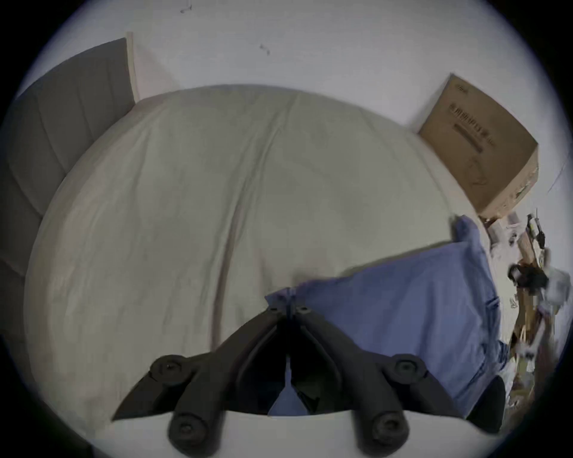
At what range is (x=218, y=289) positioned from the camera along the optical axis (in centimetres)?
14.4

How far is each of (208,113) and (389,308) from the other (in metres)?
0.520

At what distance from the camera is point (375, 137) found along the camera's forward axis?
0.414m

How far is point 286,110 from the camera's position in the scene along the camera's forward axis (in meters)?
0.390

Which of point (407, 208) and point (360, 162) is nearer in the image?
point (407, 208)

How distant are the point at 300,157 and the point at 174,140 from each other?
0.245 meters

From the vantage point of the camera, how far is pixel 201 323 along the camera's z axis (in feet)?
0.409

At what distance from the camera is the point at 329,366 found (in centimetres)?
5.1

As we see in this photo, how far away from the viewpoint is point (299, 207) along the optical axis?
21.2cm

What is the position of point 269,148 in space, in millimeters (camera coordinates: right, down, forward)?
(-30, -139, 269)

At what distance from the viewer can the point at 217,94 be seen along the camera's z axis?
418mm

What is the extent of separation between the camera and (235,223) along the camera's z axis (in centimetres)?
18.3

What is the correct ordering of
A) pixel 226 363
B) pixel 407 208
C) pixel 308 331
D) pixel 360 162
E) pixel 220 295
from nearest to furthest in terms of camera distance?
pixel 226 363
pixel 308 331
pixel 220 295
pixel 407 208
pixel 360 162

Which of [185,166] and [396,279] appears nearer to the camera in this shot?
[396,279]

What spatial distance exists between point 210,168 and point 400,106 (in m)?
0.972

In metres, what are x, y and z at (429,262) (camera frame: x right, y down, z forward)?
(0.231, 0.053, 0.209)

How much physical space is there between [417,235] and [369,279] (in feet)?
0.480

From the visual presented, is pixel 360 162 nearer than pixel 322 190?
No

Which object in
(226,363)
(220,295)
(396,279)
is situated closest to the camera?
(226,363)

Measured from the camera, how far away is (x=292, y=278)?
163mm

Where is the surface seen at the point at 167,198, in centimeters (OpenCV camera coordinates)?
(-15.4, -4.0, 18.3)

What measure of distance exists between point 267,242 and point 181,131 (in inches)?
11.98

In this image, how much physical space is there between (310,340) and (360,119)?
0.667 meters
